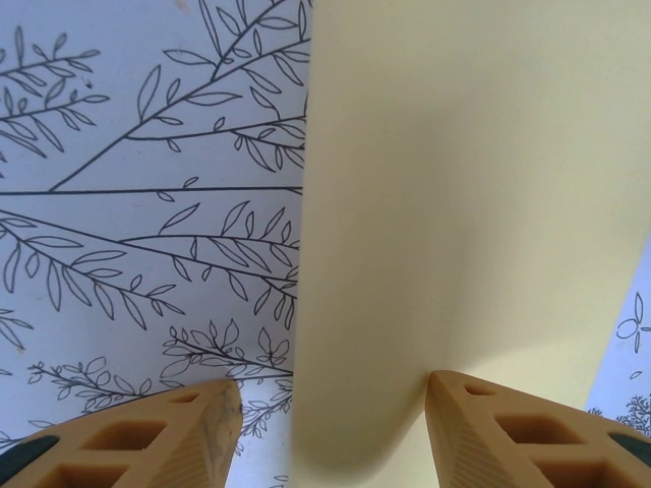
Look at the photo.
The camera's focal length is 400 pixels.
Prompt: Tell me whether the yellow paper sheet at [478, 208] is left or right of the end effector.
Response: It's right for the yellow paper sheet at [478, 208].

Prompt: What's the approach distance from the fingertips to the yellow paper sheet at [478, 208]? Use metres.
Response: 0.013 m along the approach axis.

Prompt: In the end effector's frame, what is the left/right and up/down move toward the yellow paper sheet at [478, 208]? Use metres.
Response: It's 0.032 m to the right and 0.041 m up.

